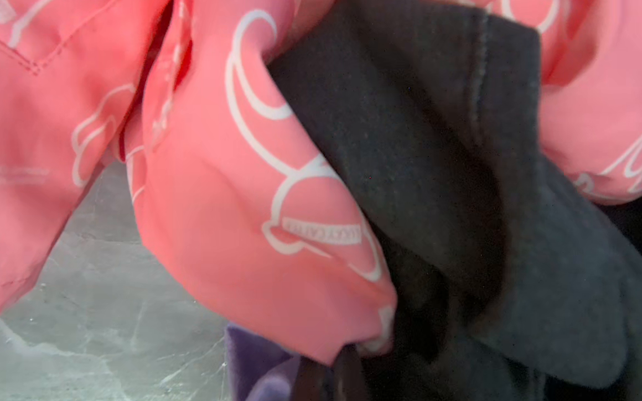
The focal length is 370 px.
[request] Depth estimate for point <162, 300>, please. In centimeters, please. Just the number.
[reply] 22.3
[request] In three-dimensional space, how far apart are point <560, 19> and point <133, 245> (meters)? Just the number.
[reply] 0.222
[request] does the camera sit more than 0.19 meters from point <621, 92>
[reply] No.
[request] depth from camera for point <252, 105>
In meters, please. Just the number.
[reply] 0.075
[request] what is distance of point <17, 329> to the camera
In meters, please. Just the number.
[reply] 0.206
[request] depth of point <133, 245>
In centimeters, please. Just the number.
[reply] 22.0
